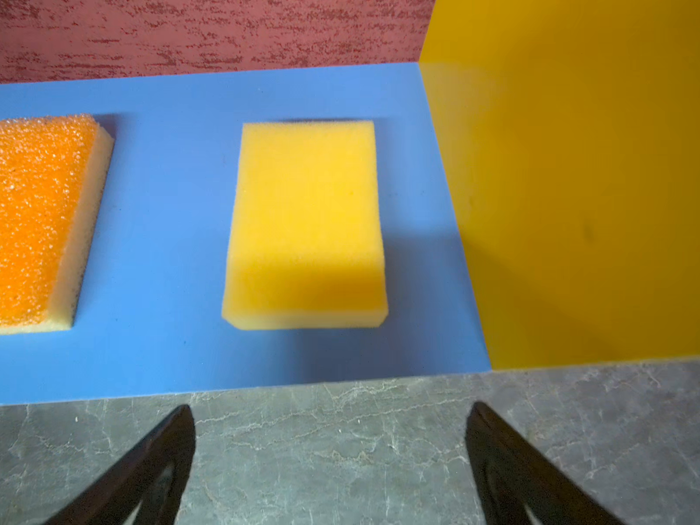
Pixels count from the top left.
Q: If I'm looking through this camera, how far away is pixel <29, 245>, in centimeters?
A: 13.0
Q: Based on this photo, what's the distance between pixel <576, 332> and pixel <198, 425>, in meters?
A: 0.282
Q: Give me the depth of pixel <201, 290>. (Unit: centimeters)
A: 14.9
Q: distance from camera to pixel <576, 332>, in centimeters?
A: 10.0
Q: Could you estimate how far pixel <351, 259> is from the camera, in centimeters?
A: 13.0
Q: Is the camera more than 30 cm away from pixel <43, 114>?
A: no
